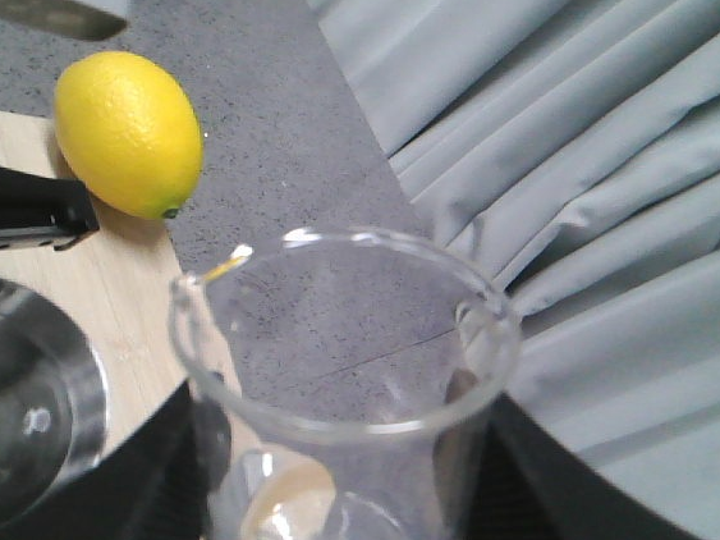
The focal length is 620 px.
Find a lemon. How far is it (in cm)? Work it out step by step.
Location: (127, 128)
Edges: (128, 53), (128, 213)
Span in pixels = 213 - 53 = 160 px
Actual span: about 7.7 cm
Depth = focal length * actual span / span in pixels = 620 * 7.7 / 160 = 29.8 cm
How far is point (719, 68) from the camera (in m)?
0.47
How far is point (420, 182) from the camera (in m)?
0.65
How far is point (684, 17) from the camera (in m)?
0.49
